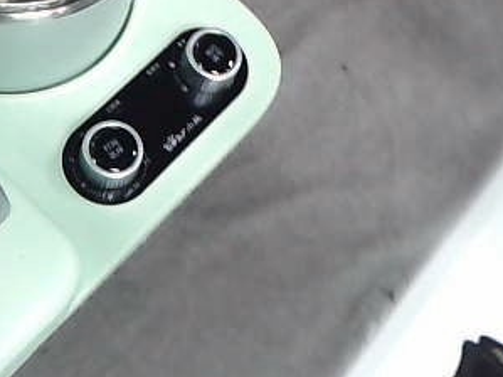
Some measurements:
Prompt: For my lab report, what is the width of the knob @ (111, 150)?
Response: 3.3 cm

